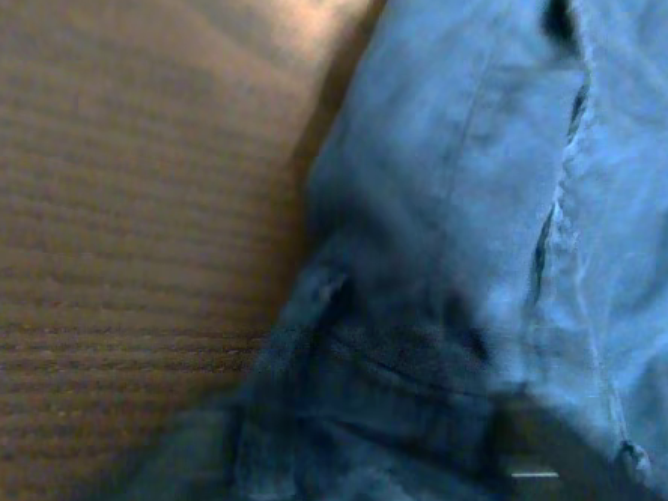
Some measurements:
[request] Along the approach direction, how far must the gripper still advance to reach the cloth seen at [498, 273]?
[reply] I'd say 47 mm.
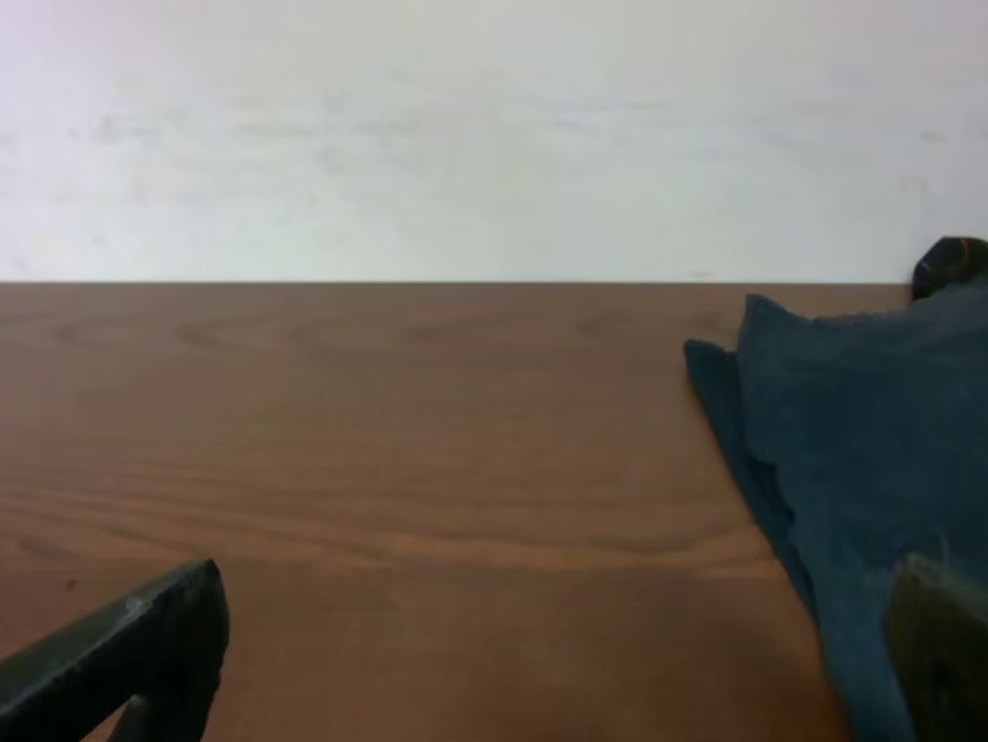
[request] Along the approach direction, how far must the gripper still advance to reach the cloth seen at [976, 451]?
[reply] I'd say 215 mm.
